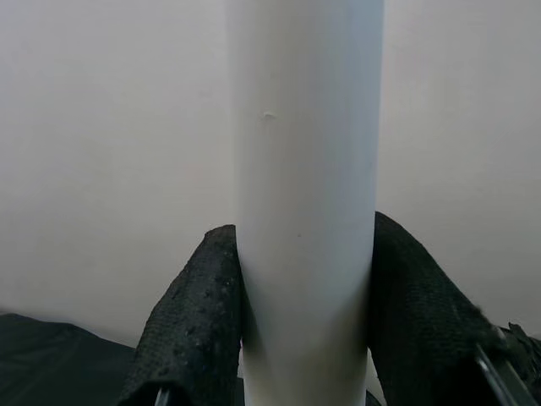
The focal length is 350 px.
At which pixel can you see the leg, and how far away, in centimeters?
(305, 204), 6.3 centimeters

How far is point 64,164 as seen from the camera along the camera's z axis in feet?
1.418

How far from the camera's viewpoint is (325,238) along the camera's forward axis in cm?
6.6

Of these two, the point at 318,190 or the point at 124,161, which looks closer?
the point at 318,190

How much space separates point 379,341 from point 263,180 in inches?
1.67

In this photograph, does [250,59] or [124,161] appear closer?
[250,59]

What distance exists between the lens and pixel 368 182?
2.63 inches

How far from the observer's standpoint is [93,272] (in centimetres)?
46.0

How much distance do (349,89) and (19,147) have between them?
0.510m

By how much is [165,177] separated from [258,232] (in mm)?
365

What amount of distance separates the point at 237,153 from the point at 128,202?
39.7cm

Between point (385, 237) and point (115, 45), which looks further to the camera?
point (115, 45)

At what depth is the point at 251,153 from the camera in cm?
6.5

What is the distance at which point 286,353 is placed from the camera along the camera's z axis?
0.075 meters

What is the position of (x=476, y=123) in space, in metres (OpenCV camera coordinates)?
(0.198, -0.078, 0.327)

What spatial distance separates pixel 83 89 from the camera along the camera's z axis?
40.4cm

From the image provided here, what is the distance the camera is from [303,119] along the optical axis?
0.197 feet

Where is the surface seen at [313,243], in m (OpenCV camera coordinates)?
(0.008, 0.007, 0.066)
